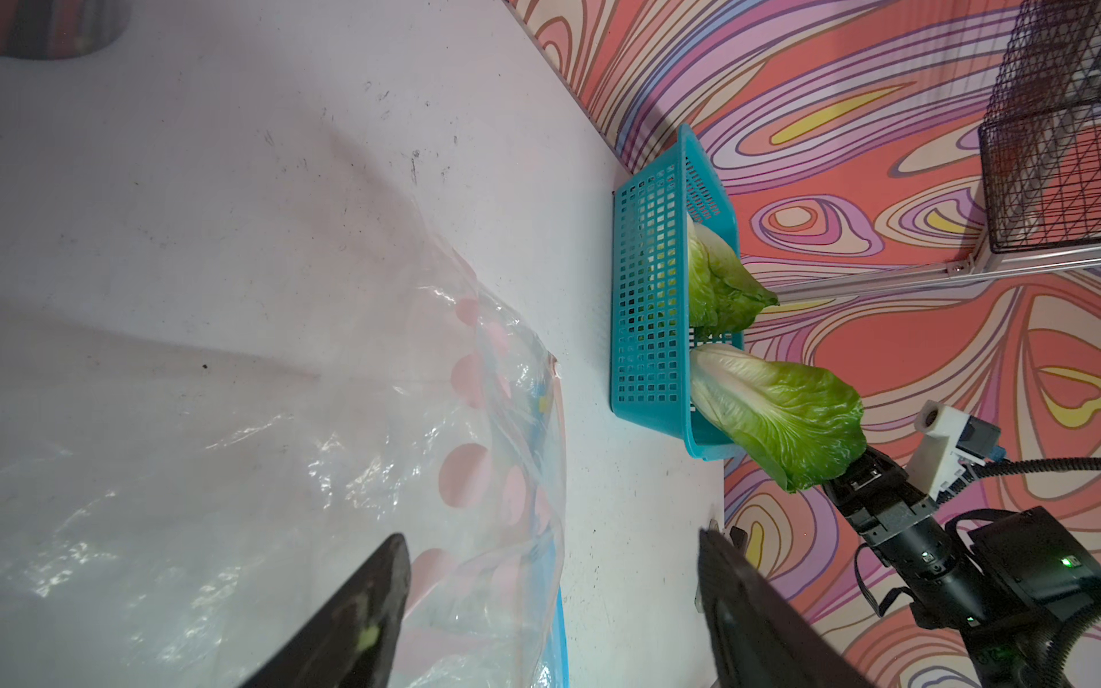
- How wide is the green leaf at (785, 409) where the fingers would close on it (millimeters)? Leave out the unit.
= 107
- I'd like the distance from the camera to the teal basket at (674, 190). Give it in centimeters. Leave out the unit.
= 42.8
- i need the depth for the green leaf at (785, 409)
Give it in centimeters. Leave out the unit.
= 40.1
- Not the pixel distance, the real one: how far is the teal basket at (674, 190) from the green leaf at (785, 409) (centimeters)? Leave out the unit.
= 25.0
